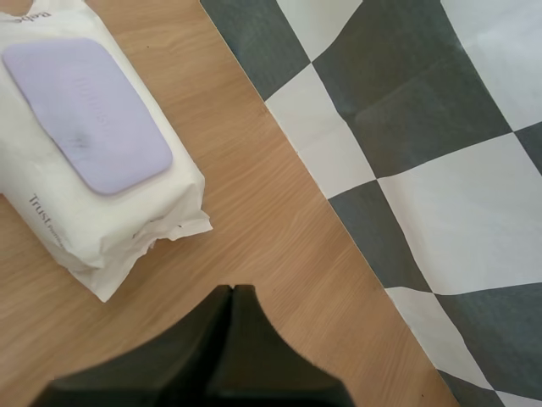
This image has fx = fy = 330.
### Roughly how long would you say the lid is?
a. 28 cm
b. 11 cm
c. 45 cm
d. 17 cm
b. 11 cm

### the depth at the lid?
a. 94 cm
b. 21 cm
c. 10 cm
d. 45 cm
b. 21 cm

